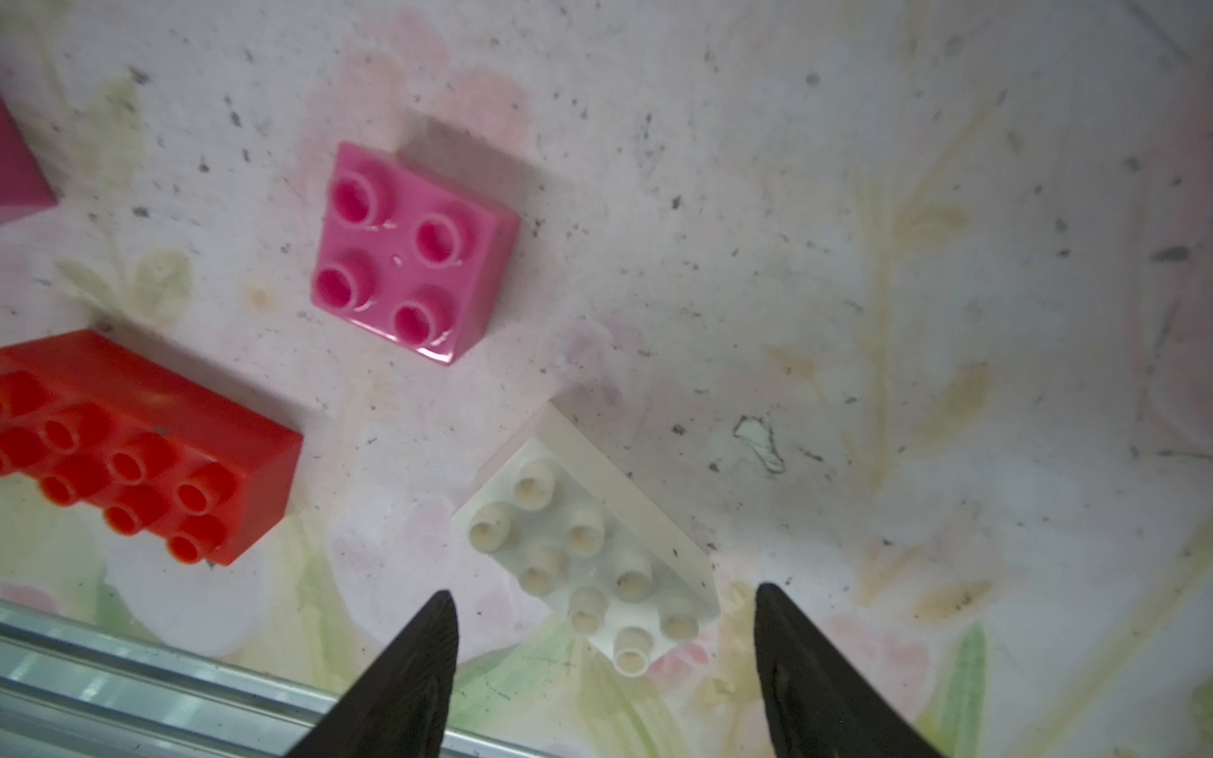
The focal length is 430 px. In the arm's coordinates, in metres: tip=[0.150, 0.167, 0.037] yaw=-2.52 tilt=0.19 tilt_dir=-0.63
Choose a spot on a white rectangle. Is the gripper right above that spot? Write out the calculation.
White rectangle: at (590, 558)
Where the gripper would land: (605, 586)
Error right in the image ≈ -0.004 m
Error up in the image ≈ 0.007 m
Image right, in the arm's axes = (cos(yaw), sin(yaw)) = (cos(-2.52), sin(-2.52)) = (-0.813, -0.582)
Image up, in the arm's axes = (-sin(yaw), cos(yaw)) = (0.582, -0.813)
Move = error right · image right + error up · image up = -0.004 · (-0.813, -0.582) + 0.007 · (0.582, -0.813) = (0.007, -0.003) m
Goal = tip + move = (0.150, 0.167) + (0.007, -0.003) = (0.157, 0.164) m
Length of the move = √(0.007² + (-0.003)²) = 0.008 m
Lined up (within 0.02 m)? 0.008 < 0.02, so yes
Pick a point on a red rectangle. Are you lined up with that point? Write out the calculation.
Red rectangle: at (139, 453)
Where the gripper would land: (605, 586)
Error right in the image ≈ -0.109 m
Error up in the image ≈ 0.029 m
Image right, in the arm's axes = (cos(yaw), sin(yaw)) = (cos(-2.52), sin(-2.52)) = (-0.813, -0.582)
Image up, in the arm's axes = (-sin(yaw), cos(yaw)) = (0.582, -0.813)
Move = error right · image right + error up · image up = -0.109 · (-0.813, -0.582) + 0.029 · (0.582, -0.813) = (0.105, 0.040) m
Goal = tip + move = (0.150, 0.167) + (0.105, 0.040) = (0.255, 0.207) m
Length of the move = √(0.105² + 0.040²) = 0.112 m
Lined up (within 0.02 m)? 0.112 ≥ 0.02, so no
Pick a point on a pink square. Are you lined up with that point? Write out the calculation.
Pink square: at (410, 252)
Where the gripper would land: (605, 586)
Error right in the image ≈ -0.039 m
Error up in the image ≈ 0.072 m
Image right, in the arm's axes = (cos(yaw), sin(yaw)) = (cos(-2.52), sin(-2.52)) = (-0.813, -0.582)
Image up, in the arm's axes = (-sin(yaw), cos(yaw)) = (0.582, -0.813)
Move = error right · image right + error up · image up = -0.039 · (-0.813, -0.582) + 0.072 · (0.582, -0.813) = (0.074, -0.036) m
Goal = tip + move = (0.150, 0.167) + (0.074, -0.036) = (0.224, 0.131) m
Length of the move = √(0.074² + (-0.036)²) = 0.082 m
Lined up (within 0.02 m)? 0.082 ≥ 0.02, so no
